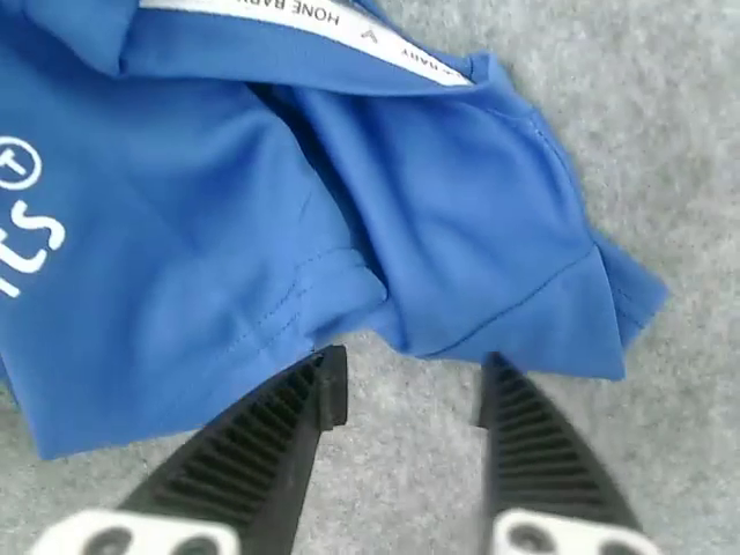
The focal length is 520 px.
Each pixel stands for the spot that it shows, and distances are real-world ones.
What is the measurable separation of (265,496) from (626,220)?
159mm

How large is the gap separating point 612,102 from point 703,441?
14.4 centimetres

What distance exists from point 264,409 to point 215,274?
6.7cm

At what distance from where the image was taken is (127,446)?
19.8cm

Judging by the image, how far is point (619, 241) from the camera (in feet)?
0.625

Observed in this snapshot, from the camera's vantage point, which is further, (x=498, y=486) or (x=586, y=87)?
(x=586, y=87)

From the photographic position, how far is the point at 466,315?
0.178 metres

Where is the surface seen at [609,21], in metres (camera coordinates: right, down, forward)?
(0.074, -0.084, 0.170)

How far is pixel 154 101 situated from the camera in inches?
5.61

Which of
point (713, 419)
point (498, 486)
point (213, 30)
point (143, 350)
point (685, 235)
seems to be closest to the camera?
point (498, 486)

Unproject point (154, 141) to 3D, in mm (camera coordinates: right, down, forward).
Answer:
(-62, -37, 143)

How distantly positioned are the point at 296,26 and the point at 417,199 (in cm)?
6.2

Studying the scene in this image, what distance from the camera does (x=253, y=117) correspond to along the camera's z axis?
14.8 centimetres

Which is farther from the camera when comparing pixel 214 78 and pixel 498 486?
pixel 214 78

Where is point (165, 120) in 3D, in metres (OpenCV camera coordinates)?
(-0.059, -0.043, 0.143)

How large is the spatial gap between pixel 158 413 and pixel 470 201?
4.79 inches

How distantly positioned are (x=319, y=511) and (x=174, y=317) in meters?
0.106

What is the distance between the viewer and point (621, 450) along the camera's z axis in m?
0.215

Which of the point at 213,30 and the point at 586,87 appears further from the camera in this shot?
the point at 586,87

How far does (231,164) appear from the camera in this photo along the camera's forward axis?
0.151 meters

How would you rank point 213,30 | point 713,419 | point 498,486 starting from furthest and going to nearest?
point 713,419
point 213,30
point 498,486

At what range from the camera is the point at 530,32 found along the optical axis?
6.67 inches

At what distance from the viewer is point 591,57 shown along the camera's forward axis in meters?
0.173
